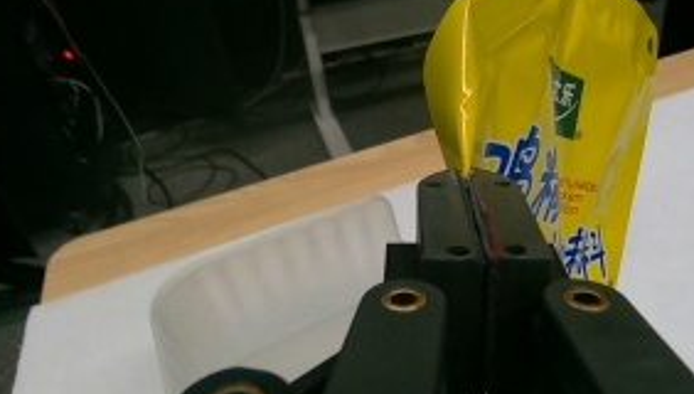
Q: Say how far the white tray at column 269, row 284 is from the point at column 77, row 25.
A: Approximately 1.63 m.
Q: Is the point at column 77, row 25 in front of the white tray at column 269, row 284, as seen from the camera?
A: No.
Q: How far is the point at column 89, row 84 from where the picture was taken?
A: Approximately 1.72 m.
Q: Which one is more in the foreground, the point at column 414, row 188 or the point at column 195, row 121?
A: The point at column 414, row 188.
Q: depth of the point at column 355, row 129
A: Approximately 1.68 m.
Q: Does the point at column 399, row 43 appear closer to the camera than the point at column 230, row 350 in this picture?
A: No.
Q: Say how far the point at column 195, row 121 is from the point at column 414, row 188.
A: Approximately 1.53 m.
